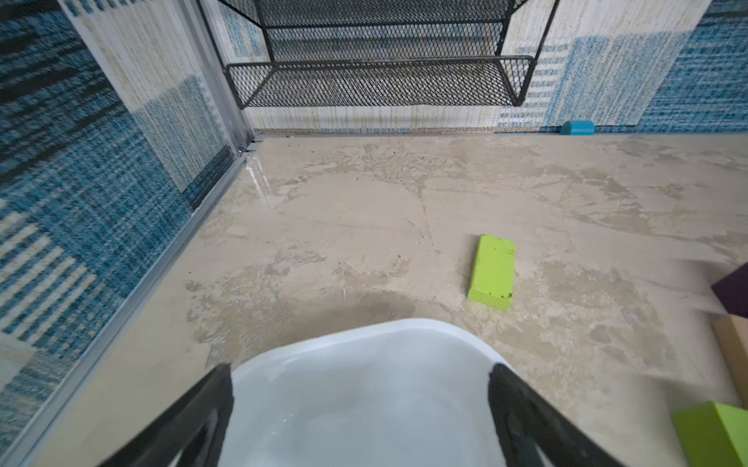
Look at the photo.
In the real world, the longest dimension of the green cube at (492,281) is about 5.9 cm.
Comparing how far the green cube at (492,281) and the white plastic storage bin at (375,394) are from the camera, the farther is the green cube.
